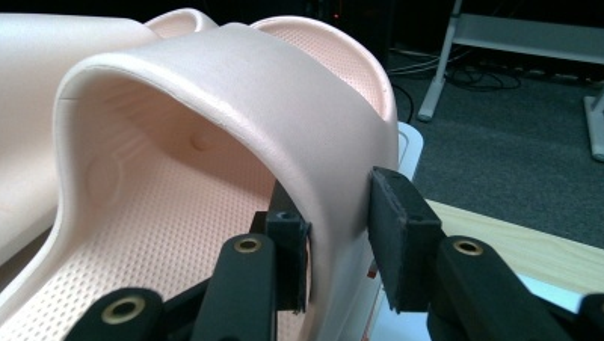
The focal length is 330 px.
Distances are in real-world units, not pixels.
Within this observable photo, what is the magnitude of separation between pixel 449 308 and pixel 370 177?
0.050 m

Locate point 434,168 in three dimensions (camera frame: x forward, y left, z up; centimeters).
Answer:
(139.3, -56.4, 1.0)

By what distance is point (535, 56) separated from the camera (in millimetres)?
1829

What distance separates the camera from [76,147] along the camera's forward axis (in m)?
0.117

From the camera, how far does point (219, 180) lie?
0.184 m

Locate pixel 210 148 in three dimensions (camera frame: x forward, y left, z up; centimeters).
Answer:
(18.6, 5.2, 1.2)

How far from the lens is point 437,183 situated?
1334 millimetres

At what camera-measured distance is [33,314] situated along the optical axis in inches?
4.38

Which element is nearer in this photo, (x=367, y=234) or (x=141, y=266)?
(x=367, y=234)

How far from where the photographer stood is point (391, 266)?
80 millimetres

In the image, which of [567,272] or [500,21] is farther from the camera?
[500,21]

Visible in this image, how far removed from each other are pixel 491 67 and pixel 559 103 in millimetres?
446

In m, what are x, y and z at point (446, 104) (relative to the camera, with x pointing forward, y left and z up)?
(1.718, -0.762, 0.347)

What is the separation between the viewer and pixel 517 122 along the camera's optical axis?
1574 mm

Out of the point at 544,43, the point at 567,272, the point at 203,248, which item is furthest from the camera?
the point at 544,43

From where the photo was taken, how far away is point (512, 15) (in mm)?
1565

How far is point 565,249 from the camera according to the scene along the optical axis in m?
0.364

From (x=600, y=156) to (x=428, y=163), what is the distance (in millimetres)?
702

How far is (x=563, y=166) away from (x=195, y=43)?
5.531ft

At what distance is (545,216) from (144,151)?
1.431 metres

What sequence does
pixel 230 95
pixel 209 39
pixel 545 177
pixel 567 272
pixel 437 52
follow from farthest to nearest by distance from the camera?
1. pixel 437 52
2. pixel 545 177
3. pixel 567 272
4. pixel 209 39
5. pixel 230 95

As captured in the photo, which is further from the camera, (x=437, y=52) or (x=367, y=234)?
(x=437, y=52)

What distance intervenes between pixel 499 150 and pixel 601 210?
1.370ft
